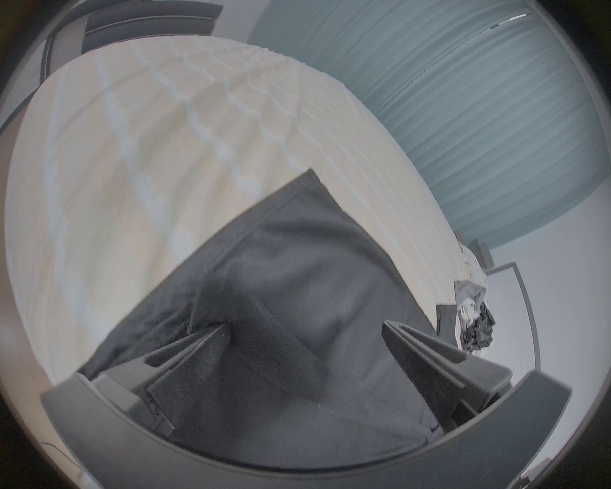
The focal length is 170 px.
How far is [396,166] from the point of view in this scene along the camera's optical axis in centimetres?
50.6

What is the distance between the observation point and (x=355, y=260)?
179 mm

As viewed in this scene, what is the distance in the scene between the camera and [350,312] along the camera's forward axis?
0.152 m

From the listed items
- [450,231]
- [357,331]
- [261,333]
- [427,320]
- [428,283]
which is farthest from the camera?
[450,231]

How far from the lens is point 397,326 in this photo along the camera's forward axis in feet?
0.272

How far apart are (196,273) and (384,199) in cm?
32.8

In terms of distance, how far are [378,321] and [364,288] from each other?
0.043 m

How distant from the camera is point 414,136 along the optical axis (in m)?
1.053

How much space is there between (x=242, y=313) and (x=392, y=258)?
0.748ft

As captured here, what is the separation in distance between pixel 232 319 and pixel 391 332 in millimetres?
96

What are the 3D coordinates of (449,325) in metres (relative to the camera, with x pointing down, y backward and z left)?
(0.201, -0.301, -0.359)

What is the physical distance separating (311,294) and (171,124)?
20.7cm

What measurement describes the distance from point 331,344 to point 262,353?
60 mm

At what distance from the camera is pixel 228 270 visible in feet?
0.332

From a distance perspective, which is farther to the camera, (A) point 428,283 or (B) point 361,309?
(A) point 428,283

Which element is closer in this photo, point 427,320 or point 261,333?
point 261,333

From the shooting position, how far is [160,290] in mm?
77

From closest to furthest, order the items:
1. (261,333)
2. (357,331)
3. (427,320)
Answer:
1. (261,333)
2. (357,331)
3. (427,320)

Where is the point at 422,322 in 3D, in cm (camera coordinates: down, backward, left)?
(13.5, -23.4, -20.4)

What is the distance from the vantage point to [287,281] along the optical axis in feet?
0.409

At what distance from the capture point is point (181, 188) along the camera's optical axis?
104mm

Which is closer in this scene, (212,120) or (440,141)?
(212,120)

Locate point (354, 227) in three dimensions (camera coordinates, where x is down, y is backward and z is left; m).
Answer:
(-0.021, -0.193, -0.059)
